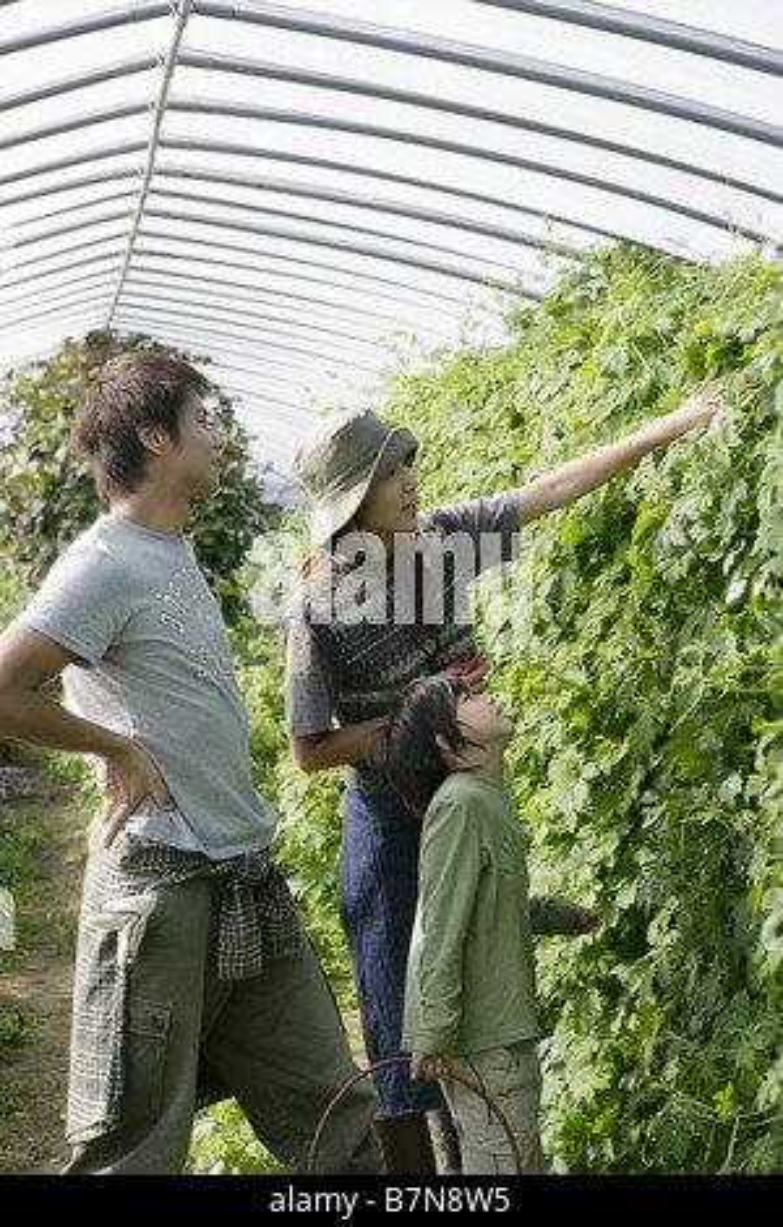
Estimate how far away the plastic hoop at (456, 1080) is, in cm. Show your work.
Edge pixels: (307, 1158), (521, 1158)
Real span ≈ 34.4 cm
Span in the image = 521 - 307 = 214 px
Focal length ≈ 1520 px
Depth = focal length * real span / span in the image = 1520 * 34.4 / 214 = 244.3 cm
